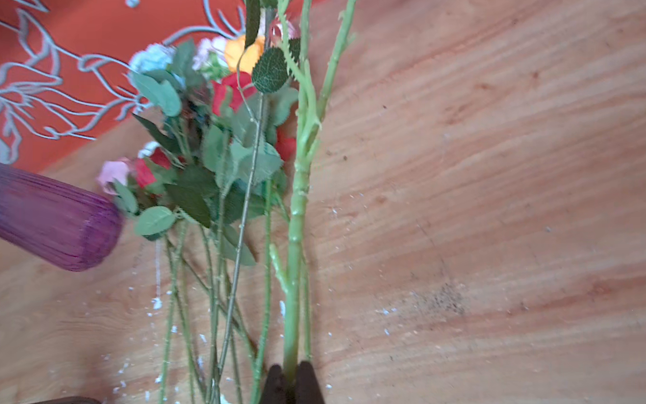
Ranking the empty purple vase at pixel (6, 208) and point (6, 359) by distance from the camera, which comes out farther?
[1] point (6, 359)
[2] the empty purple vase at pixel (6, 208)
[1]
Ranking point (559, 273) and point (342, 225) by distance from the camera, which comes out farther?
[1] point (342, 225)
[2] point (559, 273)
[1]
Ranking point (602, 87) and point (437, 40) by distance from the camera, which comes out farther?
[1] point (602, 87)
[2] point (437, 40)
[2]
the camera and point (196, 365) less than 60 cm apart?
[1] No
[2] Yes
[2]
Give me the range from the camera to point (270, 212).
[1] 35 cm
[2] 19 cm
[3] 62 cm
[4] 11 cm
[1]
Measure the empty purple vase at pixel (6, 208) to point (196, 365), straight line.
[1] 28 cm
[2] 55 cm
[3] 14 cm
[4] 7 cm
[1]
Distance from point (342, 225) to point (602, 87)?
[1] 24 cm
[2] 38 cm
[1]
